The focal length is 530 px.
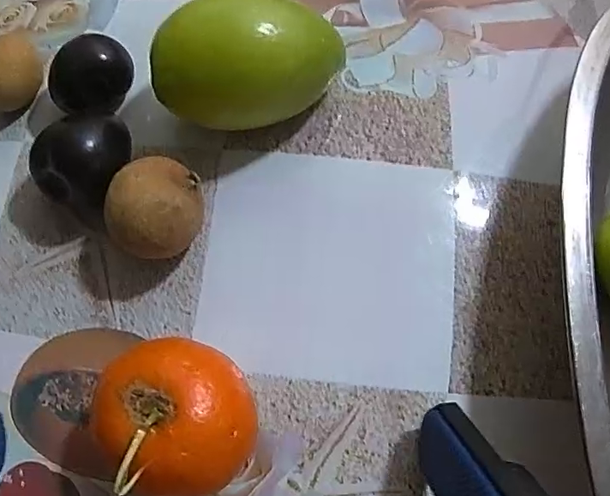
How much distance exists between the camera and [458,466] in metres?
0.096

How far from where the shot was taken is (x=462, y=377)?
0.129 m

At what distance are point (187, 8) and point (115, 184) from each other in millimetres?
50

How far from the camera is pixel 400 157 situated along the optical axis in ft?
0.486

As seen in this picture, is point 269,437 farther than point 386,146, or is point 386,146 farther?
point 386,146

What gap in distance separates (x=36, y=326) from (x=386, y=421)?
98mm

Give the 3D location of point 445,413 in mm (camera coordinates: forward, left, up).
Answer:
(109, -32, -36)

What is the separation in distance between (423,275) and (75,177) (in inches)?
3.71

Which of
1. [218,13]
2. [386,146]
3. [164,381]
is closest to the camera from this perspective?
[164,381]

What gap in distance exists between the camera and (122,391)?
9.8 centimetres

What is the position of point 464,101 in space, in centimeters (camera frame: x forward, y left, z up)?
(15.4, -5.1, 4.5)

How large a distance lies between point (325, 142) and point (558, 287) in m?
0.078

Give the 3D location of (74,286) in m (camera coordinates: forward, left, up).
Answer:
(0.135, 0.063, -0.011)

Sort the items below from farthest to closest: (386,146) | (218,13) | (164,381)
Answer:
(386,146) → (218,13) → (164,381)

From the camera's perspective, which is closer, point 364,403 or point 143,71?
point 364,403

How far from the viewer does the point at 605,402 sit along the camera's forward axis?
3.71 inches

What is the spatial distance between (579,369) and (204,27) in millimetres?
116

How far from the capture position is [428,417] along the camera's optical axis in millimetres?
112

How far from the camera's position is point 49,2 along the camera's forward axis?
17.0cm

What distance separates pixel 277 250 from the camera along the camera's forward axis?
0.139 metres

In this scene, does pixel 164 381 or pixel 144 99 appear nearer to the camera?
pixel 164 381

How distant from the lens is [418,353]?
0.130 metres

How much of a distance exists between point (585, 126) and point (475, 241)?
0.044m
